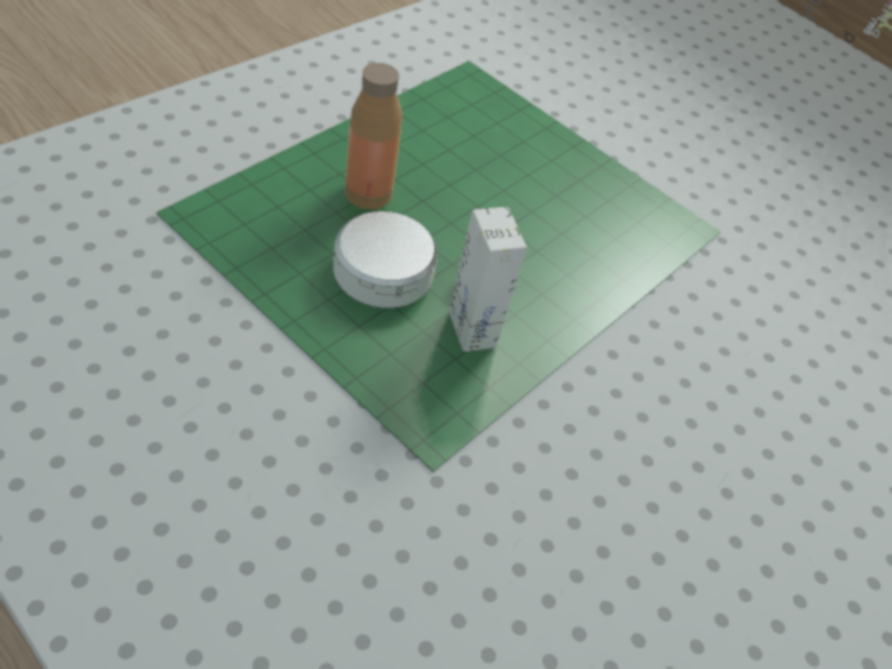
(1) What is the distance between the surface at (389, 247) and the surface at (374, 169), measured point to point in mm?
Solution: 83 mm
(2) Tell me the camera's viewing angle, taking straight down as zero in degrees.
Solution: 40°
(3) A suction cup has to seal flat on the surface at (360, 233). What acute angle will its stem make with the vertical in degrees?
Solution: 0°
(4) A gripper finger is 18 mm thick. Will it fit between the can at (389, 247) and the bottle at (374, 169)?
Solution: yes
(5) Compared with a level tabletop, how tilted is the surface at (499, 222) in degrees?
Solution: 0°
